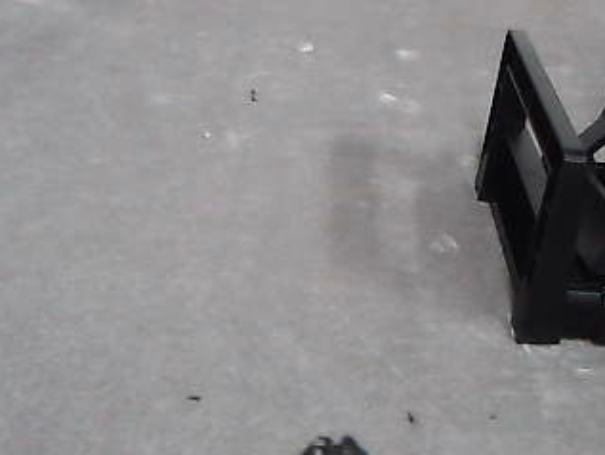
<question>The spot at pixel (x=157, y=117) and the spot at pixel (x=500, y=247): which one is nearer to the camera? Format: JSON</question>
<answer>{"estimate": "spot at pixel (x=500, y=247)"}</answer>
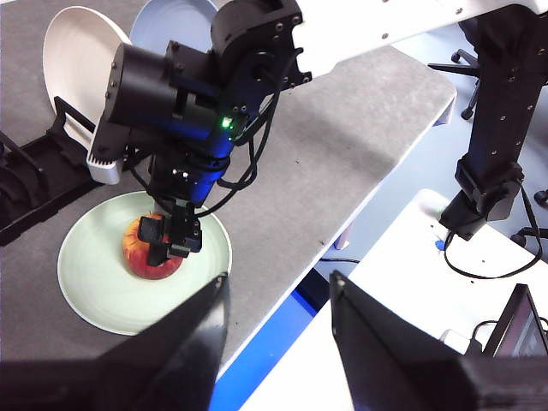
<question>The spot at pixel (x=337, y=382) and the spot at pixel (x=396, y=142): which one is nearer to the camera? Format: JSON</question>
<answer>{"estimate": "spot at pixel (x=337, y=382)"}</answer>
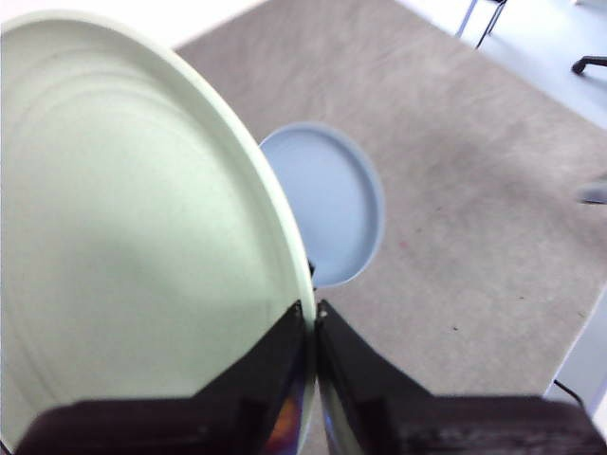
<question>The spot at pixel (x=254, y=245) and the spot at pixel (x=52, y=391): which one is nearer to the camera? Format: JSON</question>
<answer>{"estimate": "spot at pixel (x=254, y=245)"}</answer>
